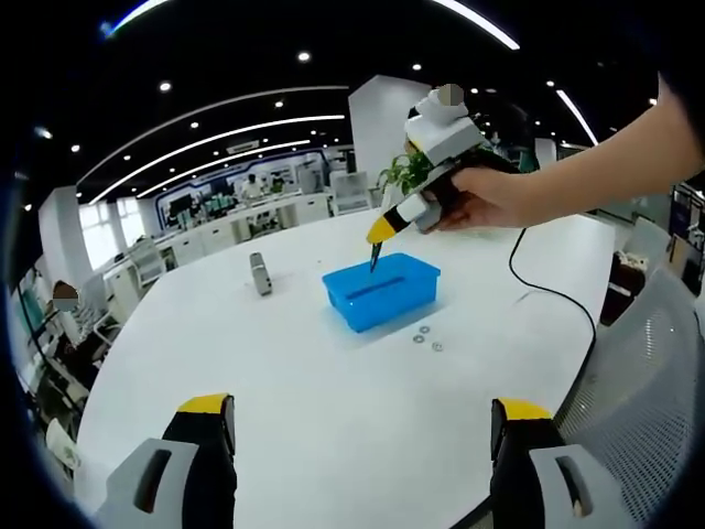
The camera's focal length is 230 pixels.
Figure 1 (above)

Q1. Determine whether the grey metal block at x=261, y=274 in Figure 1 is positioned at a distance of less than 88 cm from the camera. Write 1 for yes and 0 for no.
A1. 1

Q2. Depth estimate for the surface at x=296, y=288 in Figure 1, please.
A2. Around 48.6 cm

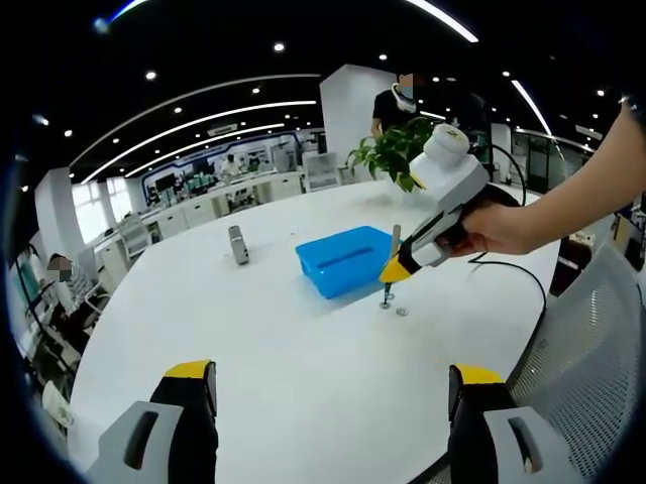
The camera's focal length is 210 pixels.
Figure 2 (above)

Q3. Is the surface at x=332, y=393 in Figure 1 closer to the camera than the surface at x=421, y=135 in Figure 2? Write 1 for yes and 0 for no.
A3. 1

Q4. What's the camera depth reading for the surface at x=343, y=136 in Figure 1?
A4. Around 463.2 cm

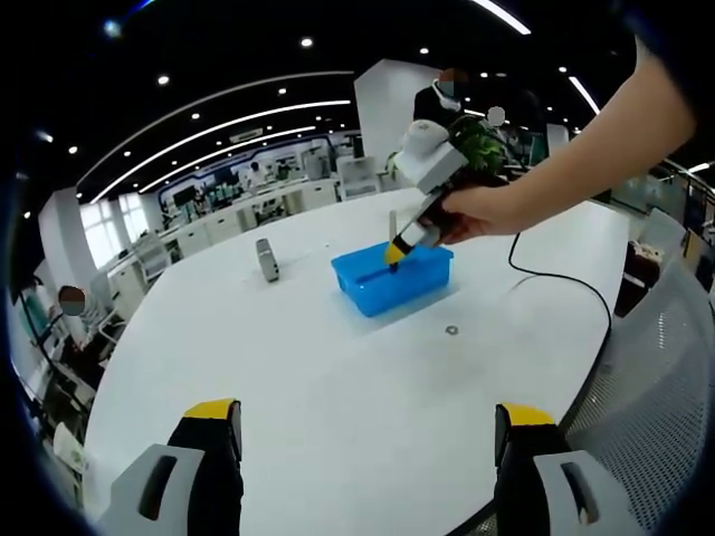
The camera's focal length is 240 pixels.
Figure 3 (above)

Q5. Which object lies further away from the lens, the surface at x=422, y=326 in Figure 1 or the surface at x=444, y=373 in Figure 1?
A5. The surface at x=422, y=326 in Figure 1

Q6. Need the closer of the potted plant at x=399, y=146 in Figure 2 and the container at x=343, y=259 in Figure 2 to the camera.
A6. The container

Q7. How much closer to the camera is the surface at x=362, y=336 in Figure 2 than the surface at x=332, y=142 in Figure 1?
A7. 439.5 cm

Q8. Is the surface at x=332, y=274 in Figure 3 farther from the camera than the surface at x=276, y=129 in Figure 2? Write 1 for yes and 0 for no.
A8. 0

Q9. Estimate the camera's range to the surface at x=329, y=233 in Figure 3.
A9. Around 69.7 cm

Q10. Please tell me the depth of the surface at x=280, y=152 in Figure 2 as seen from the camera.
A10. Around 295.2 cm

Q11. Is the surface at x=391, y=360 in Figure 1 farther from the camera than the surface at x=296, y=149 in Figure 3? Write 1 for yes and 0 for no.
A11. 0

